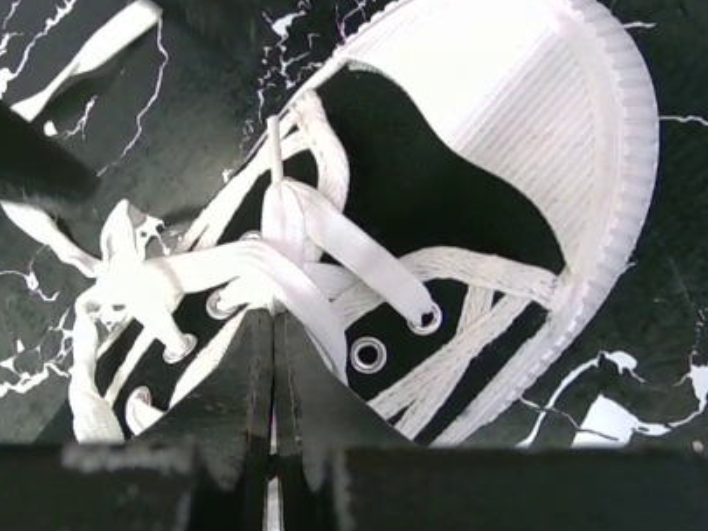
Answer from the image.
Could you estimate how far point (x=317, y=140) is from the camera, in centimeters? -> Close to 16.7 cm.
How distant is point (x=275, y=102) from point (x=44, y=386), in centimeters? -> Roughly 13.7 cm.
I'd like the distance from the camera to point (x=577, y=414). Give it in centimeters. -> Its depth is about 20.0 cm.
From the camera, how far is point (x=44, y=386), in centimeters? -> Estimated at 24.8 cm.
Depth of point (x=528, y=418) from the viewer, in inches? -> Somewhere near 8.0 in.
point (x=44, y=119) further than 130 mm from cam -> yes
